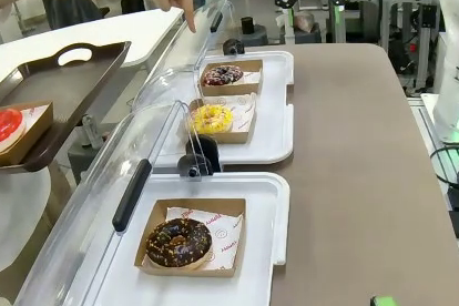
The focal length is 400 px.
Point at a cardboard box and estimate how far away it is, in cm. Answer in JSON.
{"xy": [225, 205], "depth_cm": 60.4}
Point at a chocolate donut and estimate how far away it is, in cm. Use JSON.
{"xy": [181, 243], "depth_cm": 55.4}
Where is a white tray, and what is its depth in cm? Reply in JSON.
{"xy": [269, 144], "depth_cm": 72.3}
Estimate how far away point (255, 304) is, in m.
0.493
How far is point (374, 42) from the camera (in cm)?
268.2
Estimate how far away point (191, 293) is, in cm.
52.1
